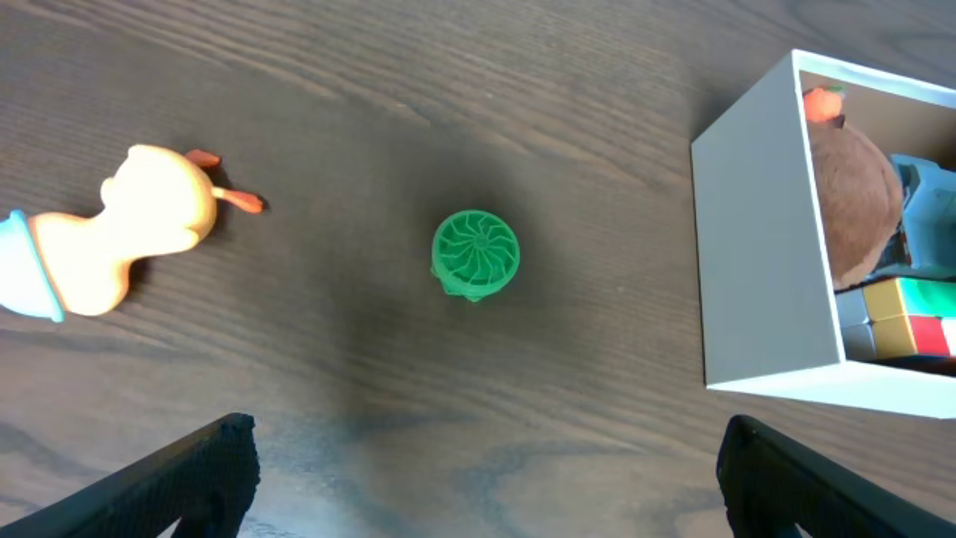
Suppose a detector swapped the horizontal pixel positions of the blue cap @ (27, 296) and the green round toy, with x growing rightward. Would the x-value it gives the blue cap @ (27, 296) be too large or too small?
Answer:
Too large
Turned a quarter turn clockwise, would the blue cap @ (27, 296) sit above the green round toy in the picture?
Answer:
Yes
